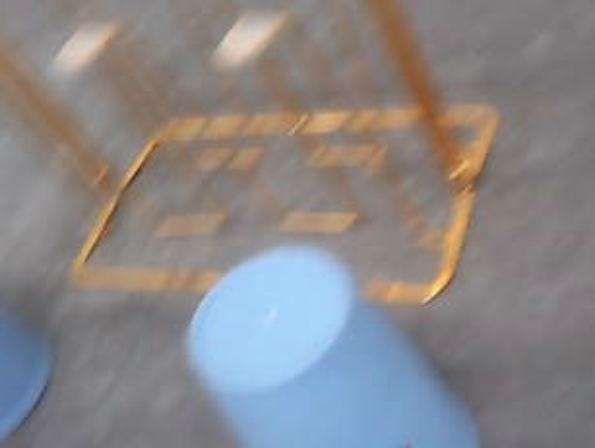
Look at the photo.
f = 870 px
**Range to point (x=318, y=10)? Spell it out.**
sixty centimetres

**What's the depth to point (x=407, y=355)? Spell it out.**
thirty-one centimetres

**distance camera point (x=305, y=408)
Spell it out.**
twenty-seven centimetres

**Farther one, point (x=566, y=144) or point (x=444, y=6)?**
point (x=444, y=6)

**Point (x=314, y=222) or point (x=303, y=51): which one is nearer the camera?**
point (x=314, y=222)

